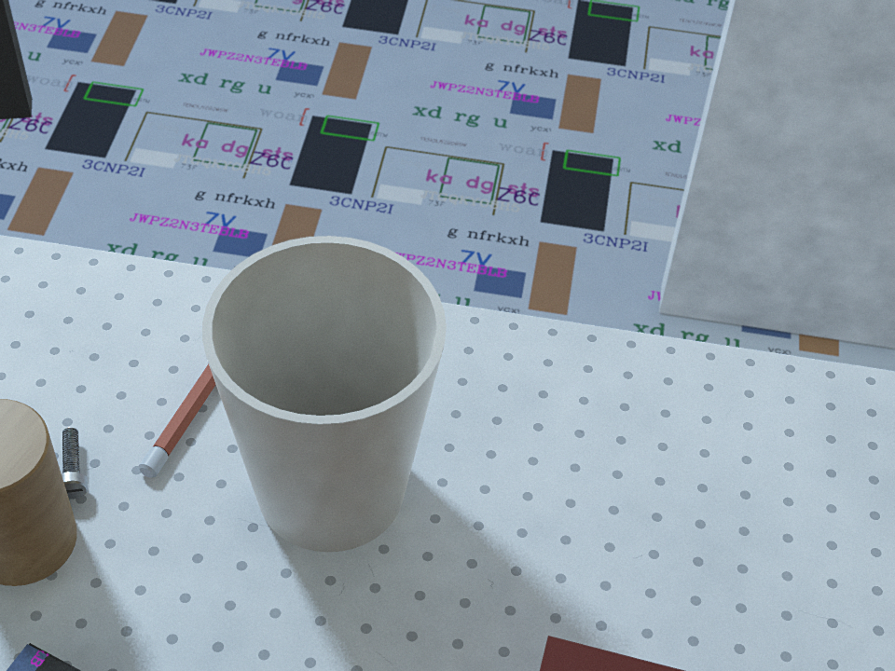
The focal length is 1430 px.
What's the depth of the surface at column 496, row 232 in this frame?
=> 188.1 cm
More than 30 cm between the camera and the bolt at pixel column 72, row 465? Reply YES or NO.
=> YES
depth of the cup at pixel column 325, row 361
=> 50.5 cm
